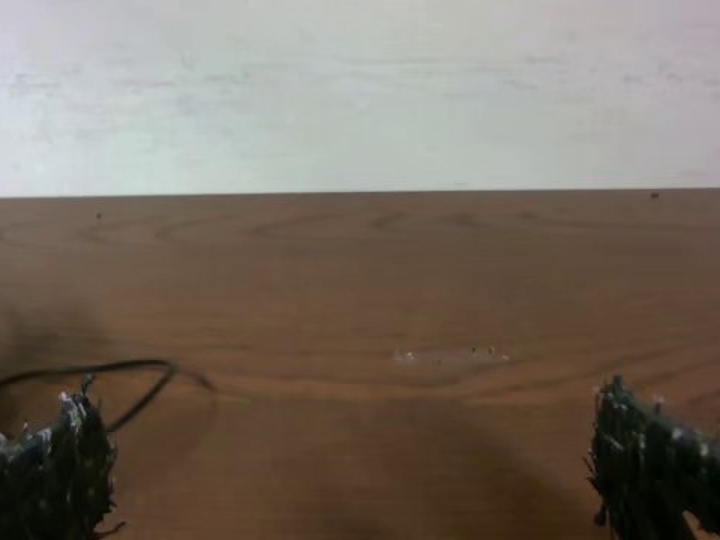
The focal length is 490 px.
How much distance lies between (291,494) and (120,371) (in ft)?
0.550

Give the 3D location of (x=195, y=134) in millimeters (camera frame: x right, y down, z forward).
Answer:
(-198, -163, 577)

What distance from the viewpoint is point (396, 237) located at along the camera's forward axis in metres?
0.506

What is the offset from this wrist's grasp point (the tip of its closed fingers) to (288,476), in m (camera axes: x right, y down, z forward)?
(-0.037, 0.082, 0.178)

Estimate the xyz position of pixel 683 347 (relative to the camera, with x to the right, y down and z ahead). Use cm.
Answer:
(23.1, 5.5, 35.4)

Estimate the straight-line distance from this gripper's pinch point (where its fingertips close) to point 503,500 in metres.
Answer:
0.202

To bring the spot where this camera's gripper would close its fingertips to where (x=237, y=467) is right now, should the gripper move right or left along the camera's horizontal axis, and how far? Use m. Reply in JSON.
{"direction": "left", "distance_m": 0.067}

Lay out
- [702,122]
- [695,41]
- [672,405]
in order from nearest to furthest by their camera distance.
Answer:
[672,405], [695,41], [702,122]

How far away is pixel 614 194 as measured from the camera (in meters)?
0.581

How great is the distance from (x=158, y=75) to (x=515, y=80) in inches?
15.83

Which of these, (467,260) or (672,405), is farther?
(467,260)

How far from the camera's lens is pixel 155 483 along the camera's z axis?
0.888ft

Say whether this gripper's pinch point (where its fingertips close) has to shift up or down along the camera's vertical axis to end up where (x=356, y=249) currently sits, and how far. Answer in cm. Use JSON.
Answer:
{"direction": "up", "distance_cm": 5.5}

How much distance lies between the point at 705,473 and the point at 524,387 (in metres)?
0.270

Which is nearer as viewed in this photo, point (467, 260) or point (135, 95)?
point (467, 260)

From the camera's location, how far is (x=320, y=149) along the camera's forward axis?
1.918 ft

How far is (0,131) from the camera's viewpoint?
577 millimetres

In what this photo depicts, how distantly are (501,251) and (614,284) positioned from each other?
3.98 inches

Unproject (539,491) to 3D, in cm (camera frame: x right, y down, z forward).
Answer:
(9.6, 11.8, 26.3)

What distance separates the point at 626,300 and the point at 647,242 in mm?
114

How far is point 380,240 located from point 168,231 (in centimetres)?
23.5

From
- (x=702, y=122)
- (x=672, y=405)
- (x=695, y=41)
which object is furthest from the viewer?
(x=702, y=122)

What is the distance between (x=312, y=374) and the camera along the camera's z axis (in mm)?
340

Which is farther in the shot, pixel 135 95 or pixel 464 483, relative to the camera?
pixel 135 95

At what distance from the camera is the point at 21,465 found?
0.235ft

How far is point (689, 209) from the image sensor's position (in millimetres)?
540

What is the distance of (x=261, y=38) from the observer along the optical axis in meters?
0.522
